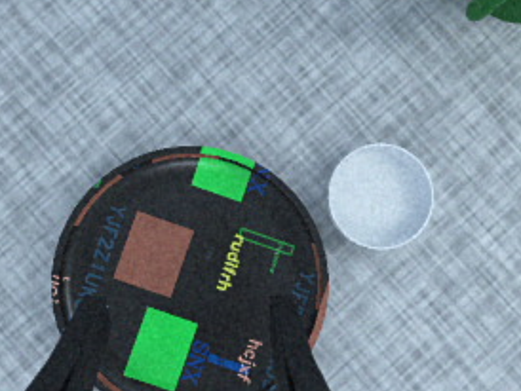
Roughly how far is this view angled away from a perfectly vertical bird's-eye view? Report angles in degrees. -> ~9°.
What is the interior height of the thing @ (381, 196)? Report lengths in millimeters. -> ~9 millimetres.
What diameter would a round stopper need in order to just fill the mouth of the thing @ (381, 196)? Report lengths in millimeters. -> ~52 millimetres.
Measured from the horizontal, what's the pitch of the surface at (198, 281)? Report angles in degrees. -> ~0°.
